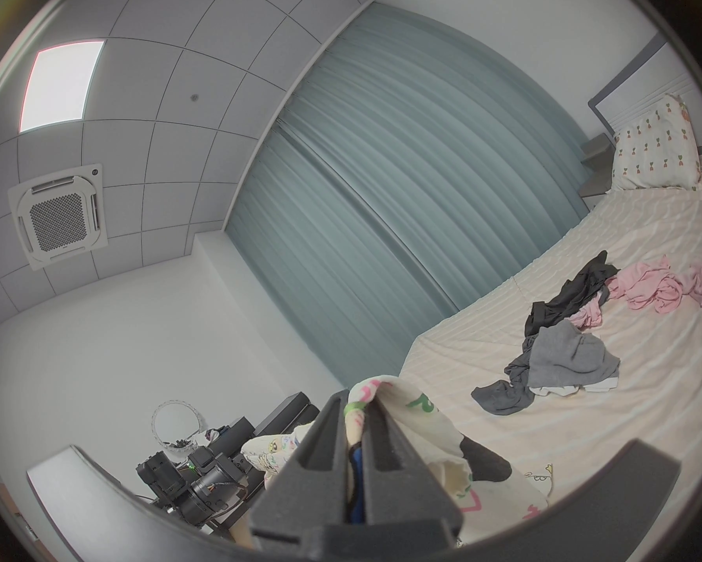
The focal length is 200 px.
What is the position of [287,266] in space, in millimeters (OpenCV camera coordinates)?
(-715, -160, 2214)

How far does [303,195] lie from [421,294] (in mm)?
1422

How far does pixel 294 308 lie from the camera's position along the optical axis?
92.02 inches

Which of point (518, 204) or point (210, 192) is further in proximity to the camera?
point (210, 192)

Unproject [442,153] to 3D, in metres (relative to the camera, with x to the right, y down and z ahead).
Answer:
(0.662, -0.920, 1.252)

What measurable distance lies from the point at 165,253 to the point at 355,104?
2803 mm

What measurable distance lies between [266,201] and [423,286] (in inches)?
73.92

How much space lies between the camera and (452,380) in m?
0.718

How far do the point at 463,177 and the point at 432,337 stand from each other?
44.66 inches

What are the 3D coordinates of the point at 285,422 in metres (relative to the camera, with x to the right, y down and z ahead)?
(-0.651, 1.403, 1.693)

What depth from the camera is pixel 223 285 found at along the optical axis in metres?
2.176

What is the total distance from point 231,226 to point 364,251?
2011mm

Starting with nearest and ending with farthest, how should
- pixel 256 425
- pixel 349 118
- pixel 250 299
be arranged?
pixel 349 118, pixel 256 425, pixel 250 299

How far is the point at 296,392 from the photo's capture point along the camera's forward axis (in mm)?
2072

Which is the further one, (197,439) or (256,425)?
(256,425)

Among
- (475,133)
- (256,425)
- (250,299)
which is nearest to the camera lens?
(475,133)

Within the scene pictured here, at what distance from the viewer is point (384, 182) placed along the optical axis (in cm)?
150.6

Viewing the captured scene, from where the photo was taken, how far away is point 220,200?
218.2 cm

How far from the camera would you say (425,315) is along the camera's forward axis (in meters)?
1.639

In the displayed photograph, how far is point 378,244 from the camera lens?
166.9cm

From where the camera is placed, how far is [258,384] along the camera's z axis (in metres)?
2.076

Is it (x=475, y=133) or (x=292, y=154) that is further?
(x=292, y=154)

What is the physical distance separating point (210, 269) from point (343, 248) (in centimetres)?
177.0
